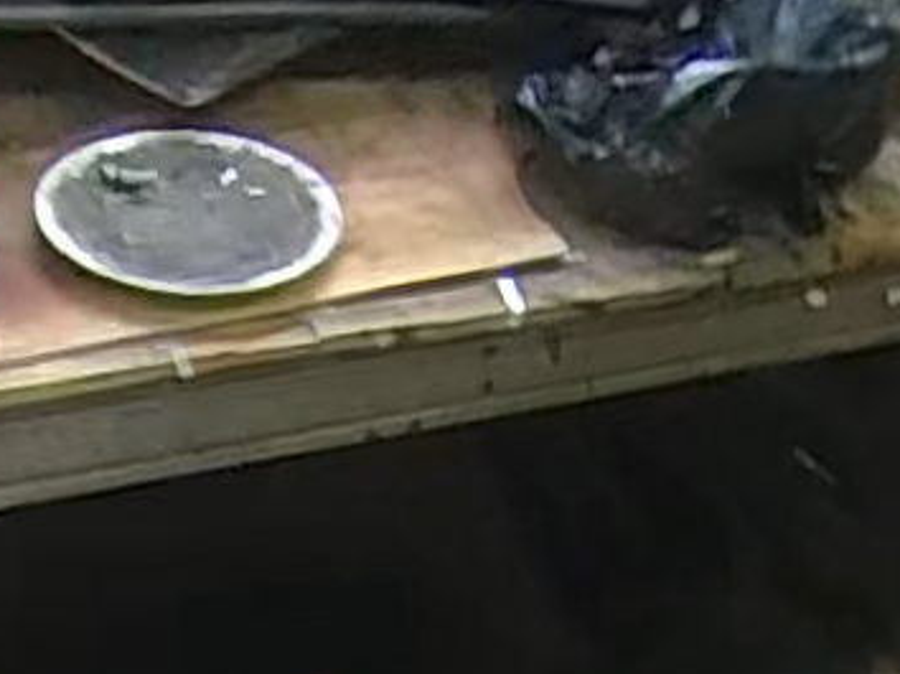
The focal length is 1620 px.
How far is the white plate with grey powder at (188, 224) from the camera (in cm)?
95.6
